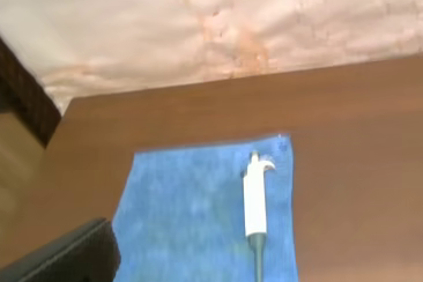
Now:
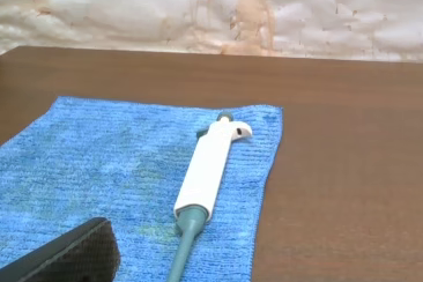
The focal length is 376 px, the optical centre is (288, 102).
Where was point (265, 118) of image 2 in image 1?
[280, 148]
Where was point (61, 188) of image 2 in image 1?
[173, 229]
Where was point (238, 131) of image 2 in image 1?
[266, 167]
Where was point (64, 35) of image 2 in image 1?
[105, 85]
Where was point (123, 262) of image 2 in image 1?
[229, 270]
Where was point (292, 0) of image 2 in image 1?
[278, 34]
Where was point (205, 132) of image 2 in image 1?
[245, 172]
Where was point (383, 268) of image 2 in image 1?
[364, 247]
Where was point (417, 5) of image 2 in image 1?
[375, 22]
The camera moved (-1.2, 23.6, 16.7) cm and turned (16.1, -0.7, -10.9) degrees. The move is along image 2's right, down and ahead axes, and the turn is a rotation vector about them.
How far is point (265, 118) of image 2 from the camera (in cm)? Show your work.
Same point in image 1: (280, 148)
Lens distortion: small
Without the rotation = (280, 148) rotated by (-16.1, 0.7, 10.9) degrees = (264, 259)
Disparity in y = 259 − 118 = 141 px
Pixels from centre = 259 − 102 = 157 px
Depth = (focal length × move down − pixels from centre × move ahead) / disparity = (376 × 23.6 − 157 × 16.7) / 141 = (8873.6 − 2621.9) / 141 = 6251.7 / 141 = 44.3 cm
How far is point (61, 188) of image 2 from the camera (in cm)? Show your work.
Same point in image 1: (173, 229)
Lens distortion: small
Without the rotation = (173, 229) rotated by (-16.1, 0.7, 10.9) degrees = (126, 332)
Disparity in y = 332 − 188 = 144 px
Pixels from centre = 332 − 102 = 230 px
Depth = (focal length × move down − pixels from centre × move ahead) / disparity = (376 × 23.6 − 230 × 16.7) / 144 = (8873.6 − 3841) / 144 = 5032.6 / 144 = 34.9 cm
